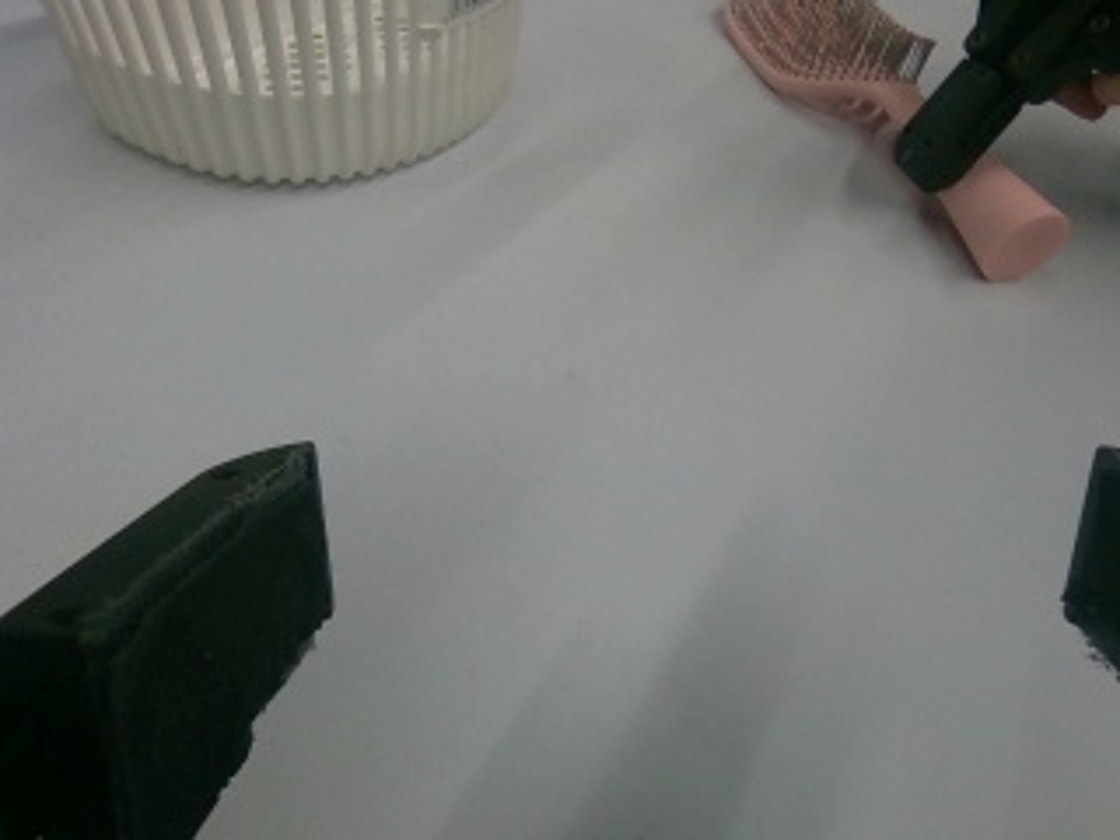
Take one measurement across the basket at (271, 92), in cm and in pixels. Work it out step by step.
Physical span: about 12.7 cm
Opposite edges: (85, 91), (505, 91)
Span in pixels = 505 - 85 = 420 px
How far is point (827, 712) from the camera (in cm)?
15.9
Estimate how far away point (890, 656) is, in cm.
17.0
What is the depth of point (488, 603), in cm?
16.1
